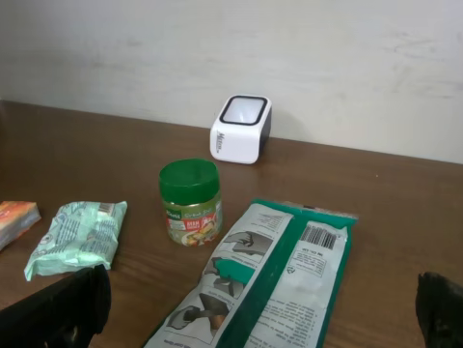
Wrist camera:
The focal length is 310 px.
1. If a robot sorting these two by position mixed up its rule and ordered them left-to-right instead of right-to-left, which comes first, the jar or the green package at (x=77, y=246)?
the green package
2. Seen from the camera, which direction should I sweep my arm to get from the jar over to the green package: right or left?
left
3. Ranked by vertical place in the image, with rank 1 nearest the top edge, which of the jar or the green package has the lower-numbered rank?
the jar
